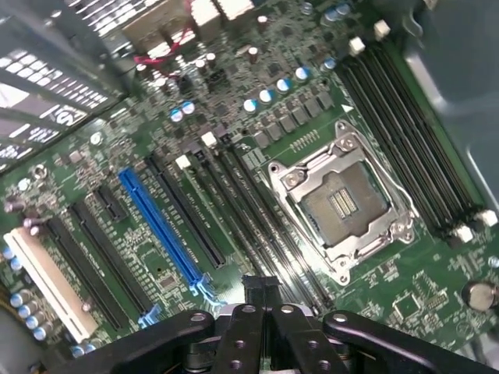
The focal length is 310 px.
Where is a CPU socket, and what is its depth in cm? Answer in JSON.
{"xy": [344, 202], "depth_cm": 21.9}
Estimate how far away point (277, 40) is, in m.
0.213
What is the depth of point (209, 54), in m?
0.200
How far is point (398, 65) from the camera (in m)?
0.217
